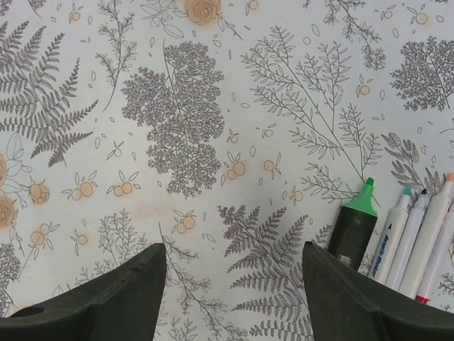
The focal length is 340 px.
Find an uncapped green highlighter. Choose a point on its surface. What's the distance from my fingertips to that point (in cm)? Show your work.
Where the fingertips would meet: pixel (234, 251), depth ~ 14.9 cm
Uncapped green highlighter: pixel (353, 223), depth ~ 24.4 cm
Forward = object depth - fingertip depth = 24.4 - 14.9 = 9.5 cm
Right of the fingertips ~ 8.7 cm
Down from the fingertips ~ -0.8 cm
Straight-line distance = sqrt(forward**2 + right**2 + down**2) = sqrt(9.5**2 + 8.7**2 + (-0.8)**2) = 12.9 cm
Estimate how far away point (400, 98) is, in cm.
26.0
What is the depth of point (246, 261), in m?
0.266
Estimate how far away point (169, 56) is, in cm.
28.3
